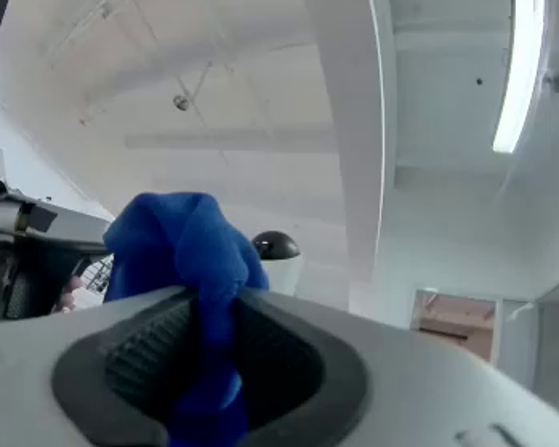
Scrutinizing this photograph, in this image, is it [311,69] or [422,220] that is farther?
[422,220]

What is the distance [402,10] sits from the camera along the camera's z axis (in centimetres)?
146.7

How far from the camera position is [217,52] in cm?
209.2

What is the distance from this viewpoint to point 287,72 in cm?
220.3

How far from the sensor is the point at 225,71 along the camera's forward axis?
229.9cm

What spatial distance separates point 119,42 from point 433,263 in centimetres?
464.1

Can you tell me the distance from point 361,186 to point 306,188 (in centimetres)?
229.8

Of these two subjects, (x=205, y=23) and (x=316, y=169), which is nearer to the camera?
(x=205, y=23)

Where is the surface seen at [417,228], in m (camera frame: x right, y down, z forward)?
(1.667, 0.107, 2.922)

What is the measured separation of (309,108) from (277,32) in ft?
2.937

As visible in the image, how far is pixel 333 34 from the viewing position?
2.214 feet

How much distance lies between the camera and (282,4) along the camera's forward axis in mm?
1601

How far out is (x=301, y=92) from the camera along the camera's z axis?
237.2 centimetres

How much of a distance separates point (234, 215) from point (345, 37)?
13.977 ft

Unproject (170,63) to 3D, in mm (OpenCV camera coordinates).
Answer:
(-1266, -1929, 2299)

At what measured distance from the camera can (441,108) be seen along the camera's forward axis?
6.986 ft

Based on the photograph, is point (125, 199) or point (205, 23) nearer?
point (205, 23)

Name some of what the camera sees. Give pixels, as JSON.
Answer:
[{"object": "cloth", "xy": [186, 241]}]
